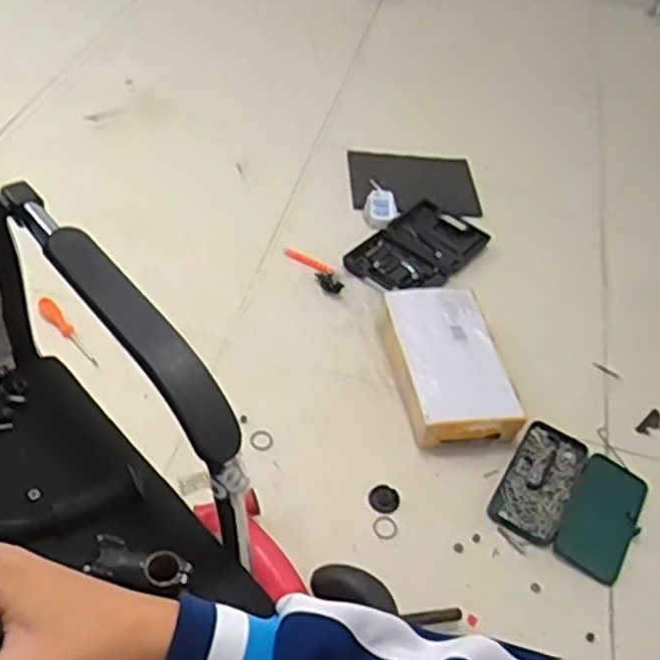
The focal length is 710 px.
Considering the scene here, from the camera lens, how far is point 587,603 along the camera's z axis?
119.6 centimetres

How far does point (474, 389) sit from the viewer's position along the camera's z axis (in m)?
1.40

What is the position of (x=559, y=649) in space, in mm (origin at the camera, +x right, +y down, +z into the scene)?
(366, 513, 1134)

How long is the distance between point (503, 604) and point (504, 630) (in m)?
0.04

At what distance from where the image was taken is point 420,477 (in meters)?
1.32

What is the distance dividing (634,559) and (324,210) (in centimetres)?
102.7

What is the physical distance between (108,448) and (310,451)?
0.62m

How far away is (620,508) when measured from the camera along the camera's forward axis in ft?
4.34

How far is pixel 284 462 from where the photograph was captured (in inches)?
51.49

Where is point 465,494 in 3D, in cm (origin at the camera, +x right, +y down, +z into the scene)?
(24.7, 30.2, 130.1)

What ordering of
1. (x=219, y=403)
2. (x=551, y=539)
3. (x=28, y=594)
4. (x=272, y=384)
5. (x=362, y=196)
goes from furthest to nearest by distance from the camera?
(x=362, y=196), (x=272, y=384), (x=551, y=539), (x=219, y=403), (x=28, y=594)

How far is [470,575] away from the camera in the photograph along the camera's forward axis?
1.19m

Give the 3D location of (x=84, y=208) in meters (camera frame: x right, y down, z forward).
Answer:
(-0.597, -0.296, 1.700)

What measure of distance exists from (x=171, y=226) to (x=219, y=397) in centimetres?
117.4

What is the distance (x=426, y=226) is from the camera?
178.6 centimetres

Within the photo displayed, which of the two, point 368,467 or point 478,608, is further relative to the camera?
point 368,467

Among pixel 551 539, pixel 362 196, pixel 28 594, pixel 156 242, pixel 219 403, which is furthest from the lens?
pixel 362 196

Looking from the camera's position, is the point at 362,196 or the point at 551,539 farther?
the point at 362,196

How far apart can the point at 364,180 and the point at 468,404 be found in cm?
74.3

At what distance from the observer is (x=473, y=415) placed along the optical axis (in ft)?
4.50

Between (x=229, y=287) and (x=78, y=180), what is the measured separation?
1.761ft

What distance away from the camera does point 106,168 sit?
181.4 centimetres
